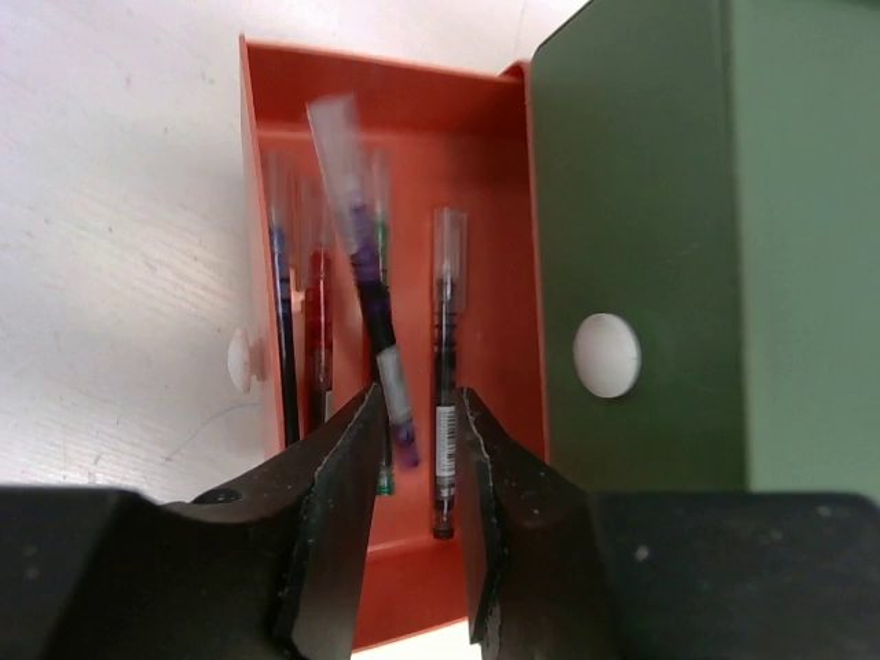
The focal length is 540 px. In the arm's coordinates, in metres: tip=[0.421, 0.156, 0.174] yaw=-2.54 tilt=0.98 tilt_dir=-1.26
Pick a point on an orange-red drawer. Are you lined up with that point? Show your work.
Orange-red drawer: at (450, 129)
Where the gripper would land if lowered vertically: (352, 383)
Error right in the picture ≈ 0.037 m
Error up in the picture ≈ 0.105 m
Picture right, in the arm's axes = (cos(yaw), sin(yaw)) = (cos(-2.54), sin(-2.54)) = (-0.824, -0.566)
Picture up, in the arm's axes = (-sin(yaw), cos(yaw)) = (0.566, -0.824)
Move = error right * picture right + error up * picture up = 0.037 * (-0.824, -0.566) + 0.105 * (0.566, -0.824) = (0.029, -0.107) m
Goal = tip + move = (0.421, 0.156) + (0.029, -0.107) = (0.450, 0.049) m
Length of the move = sqrt(0.029^2 + (-0.107)^2) = 0.111 m
Lined up (within 0.02 m)? 0.111 >= 0.02, so no
